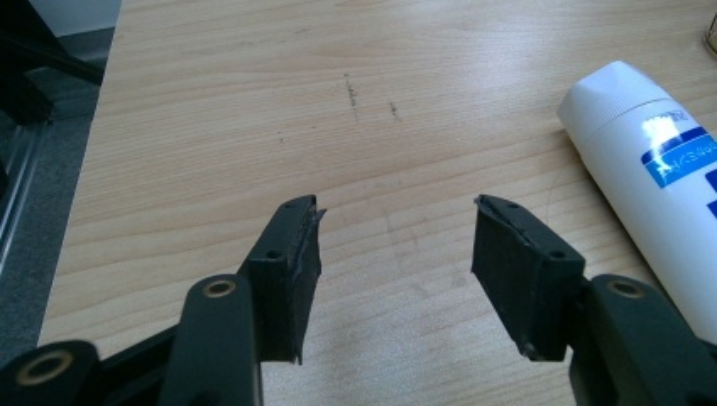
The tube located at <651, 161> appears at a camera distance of 0.135 m.
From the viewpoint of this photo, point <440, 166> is 0.179 m away.
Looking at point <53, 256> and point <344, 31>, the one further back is point <53, 256>.
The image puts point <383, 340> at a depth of 0.136 m.
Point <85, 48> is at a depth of 1.156 m.
